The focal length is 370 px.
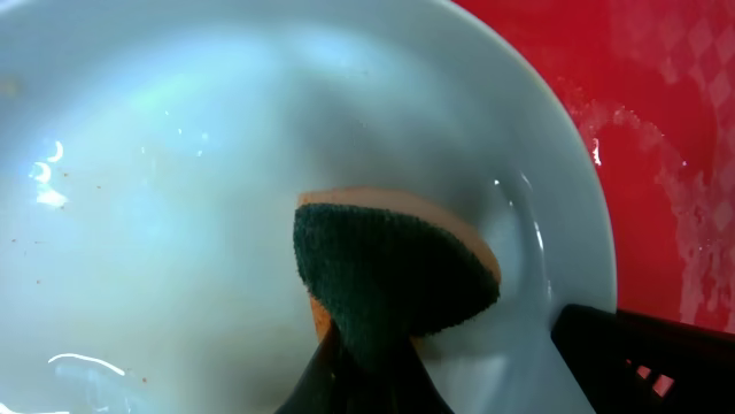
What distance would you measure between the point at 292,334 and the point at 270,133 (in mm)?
53

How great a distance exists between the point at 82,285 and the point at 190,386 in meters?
0.036

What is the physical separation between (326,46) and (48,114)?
6.0cm

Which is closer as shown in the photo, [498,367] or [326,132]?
[326,132]

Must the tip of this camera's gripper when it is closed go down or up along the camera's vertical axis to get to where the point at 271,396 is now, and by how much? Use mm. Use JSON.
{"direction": "down", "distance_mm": 17}

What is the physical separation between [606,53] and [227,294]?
5.68 inches

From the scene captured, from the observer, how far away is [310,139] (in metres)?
0.095

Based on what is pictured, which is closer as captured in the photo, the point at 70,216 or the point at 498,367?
the point at 70,216

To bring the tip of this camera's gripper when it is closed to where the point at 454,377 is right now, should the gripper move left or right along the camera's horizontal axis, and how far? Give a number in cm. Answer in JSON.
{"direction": "right", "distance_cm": 2.9}

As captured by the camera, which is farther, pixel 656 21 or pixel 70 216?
pixel 656 21

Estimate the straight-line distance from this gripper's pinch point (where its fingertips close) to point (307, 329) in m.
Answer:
0.017

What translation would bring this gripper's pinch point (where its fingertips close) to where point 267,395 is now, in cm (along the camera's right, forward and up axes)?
(-2.6, 0.5, -1.7)

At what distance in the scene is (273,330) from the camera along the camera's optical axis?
0.322ft

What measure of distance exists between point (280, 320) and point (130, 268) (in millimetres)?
38

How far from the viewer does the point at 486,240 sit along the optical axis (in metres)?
0.118

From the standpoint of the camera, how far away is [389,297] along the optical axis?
2.97 inches

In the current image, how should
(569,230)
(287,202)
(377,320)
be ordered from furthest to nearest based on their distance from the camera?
(569,230), (287,202), (377,320)

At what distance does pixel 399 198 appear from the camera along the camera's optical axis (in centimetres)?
10.4

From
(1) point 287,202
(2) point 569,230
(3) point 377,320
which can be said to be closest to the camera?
(3) point 377,320

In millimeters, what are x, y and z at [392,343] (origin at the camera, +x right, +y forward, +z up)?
(5, 74, -27)

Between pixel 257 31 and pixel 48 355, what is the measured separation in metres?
0.087

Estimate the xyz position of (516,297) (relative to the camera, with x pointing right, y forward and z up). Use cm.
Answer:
(5.0, 12.6, -3.0)

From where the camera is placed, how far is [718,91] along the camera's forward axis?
0.497 ft

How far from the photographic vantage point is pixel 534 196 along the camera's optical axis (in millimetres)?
114

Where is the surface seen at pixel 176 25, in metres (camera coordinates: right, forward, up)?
(-0.041, 0.080, 0.039)

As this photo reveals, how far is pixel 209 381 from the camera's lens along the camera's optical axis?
95 millimetres

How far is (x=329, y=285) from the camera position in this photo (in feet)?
0.245
